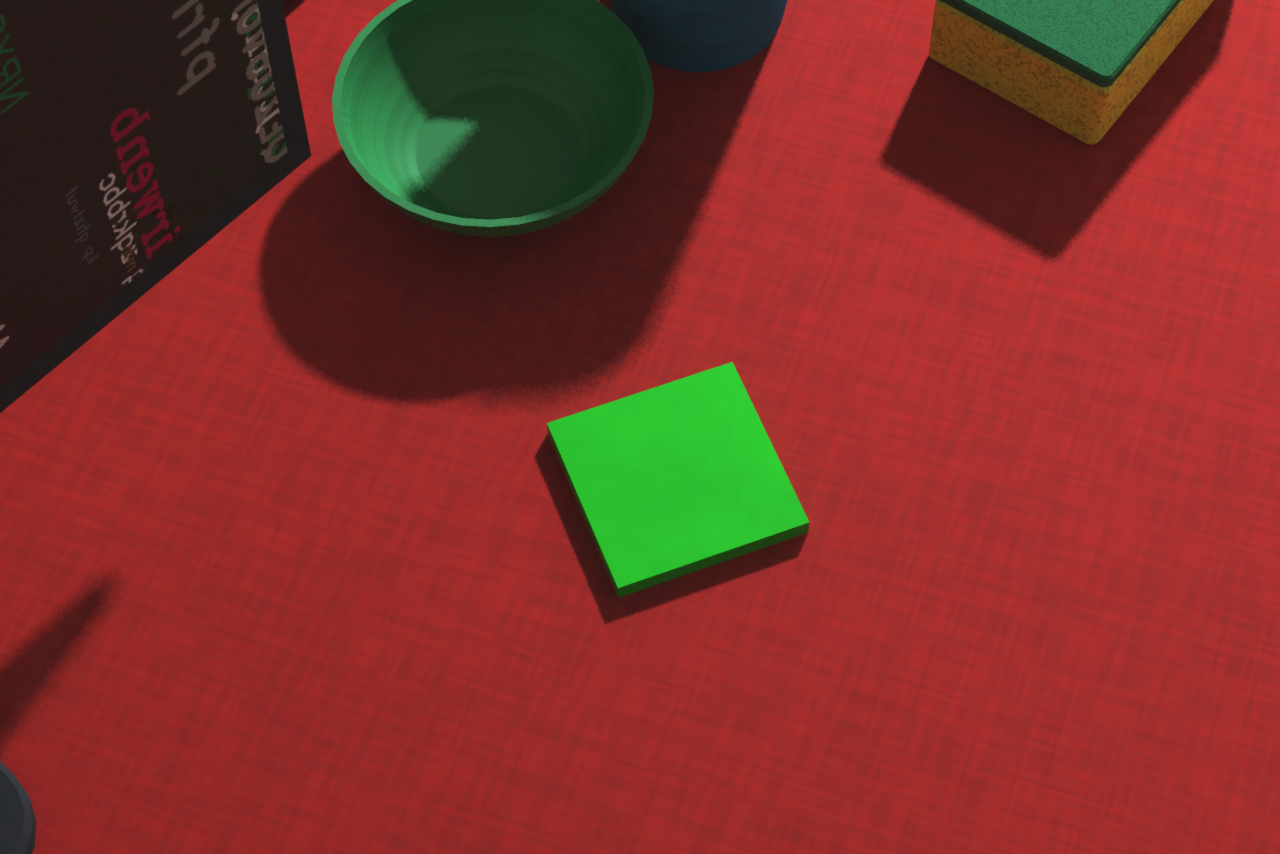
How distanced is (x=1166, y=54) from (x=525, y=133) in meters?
0.233

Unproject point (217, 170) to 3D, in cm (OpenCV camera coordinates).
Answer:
(-12.8, -7.8, 79.5)

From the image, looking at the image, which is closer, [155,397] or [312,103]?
[155,397]

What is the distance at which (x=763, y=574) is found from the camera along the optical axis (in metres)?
0.844

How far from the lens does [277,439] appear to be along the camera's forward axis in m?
0.872

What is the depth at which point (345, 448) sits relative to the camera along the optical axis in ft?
2.854

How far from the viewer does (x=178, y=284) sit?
0.905 m

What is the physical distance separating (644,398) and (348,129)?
14.0cm

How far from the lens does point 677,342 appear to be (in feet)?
2.922

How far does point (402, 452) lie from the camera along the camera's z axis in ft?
2.851

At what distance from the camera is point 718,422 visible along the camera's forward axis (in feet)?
2.842

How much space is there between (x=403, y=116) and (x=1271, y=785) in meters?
0.375

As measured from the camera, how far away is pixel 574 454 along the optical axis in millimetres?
860

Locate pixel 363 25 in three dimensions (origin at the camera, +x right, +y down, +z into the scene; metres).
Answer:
(-0.101, -0.147, 0.964)

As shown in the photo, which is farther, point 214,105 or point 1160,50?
point 1160,50

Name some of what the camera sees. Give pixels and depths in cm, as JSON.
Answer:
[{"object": "tile", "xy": [676, 479], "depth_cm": 85.5}]

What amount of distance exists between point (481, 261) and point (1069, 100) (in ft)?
0.699

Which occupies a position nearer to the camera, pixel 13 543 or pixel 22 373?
pixel 22 373
